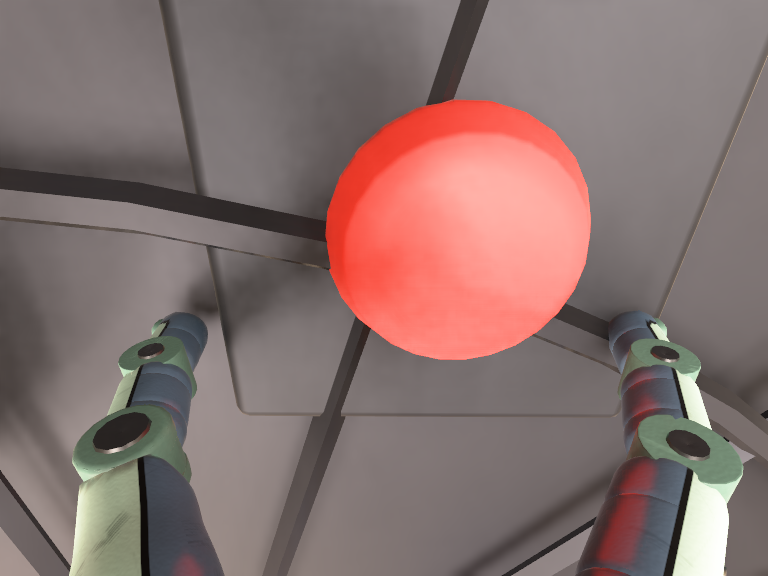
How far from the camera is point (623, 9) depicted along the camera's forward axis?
0.060 metres

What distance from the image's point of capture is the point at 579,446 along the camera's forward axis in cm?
12.6

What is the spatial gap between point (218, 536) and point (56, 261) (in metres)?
0.111

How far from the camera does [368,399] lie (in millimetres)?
96

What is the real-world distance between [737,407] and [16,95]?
172mm

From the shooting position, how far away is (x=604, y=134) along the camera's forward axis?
0.226 feet

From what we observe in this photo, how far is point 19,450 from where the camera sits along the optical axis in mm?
121

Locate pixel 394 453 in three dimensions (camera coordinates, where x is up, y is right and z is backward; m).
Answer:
(-0.053, 0.003, -0.125)

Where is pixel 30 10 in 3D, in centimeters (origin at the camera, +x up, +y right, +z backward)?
(5.0, -6.3, -7.0)

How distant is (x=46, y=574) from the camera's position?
0.414 feet

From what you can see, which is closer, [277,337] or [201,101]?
[201,101]

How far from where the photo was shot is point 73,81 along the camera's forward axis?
0.076 metres

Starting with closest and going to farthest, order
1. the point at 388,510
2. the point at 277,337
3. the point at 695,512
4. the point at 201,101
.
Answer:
1. the point at 695,512
2. the point at 201,101
3. the point at 277,337
4. the point at 388,510

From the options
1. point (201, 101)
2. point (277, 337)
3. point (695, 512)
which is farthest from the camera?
point (277, 337)

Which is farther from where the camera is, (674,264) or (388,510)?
(388,510)

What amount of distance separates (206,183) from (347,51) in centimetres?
3.4

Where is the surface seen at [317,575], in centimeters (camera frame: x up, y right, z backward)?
(-11.5, -2.7, -15.7)

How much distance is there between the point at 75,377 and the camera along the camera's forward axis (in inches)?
4.28

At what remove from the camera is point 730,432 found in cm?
9.8

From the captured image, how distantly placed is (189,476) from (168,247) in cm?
5.2

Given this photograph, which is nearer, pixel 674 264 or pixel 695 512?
pixel 695 512

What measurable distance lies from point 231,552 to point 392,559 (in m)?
0.061

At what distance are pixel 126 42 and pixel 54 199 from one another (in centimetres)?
3.2
